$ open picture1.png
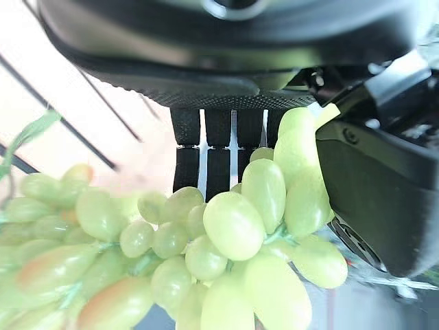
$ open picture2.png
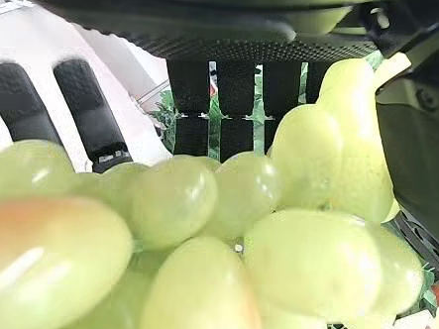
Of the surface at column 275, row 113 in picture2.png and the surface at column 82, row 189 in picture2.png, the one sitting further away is the surface at column 275, row 113 in picture2.png.
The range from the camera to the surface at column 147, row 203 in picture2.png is 6.5cm.
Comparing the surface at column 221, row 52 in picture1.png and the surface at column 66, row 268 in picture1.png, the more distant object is the surface at column 66, row 268 in picture1.png.
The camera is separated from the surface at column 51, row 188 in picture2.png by 7.3cm.
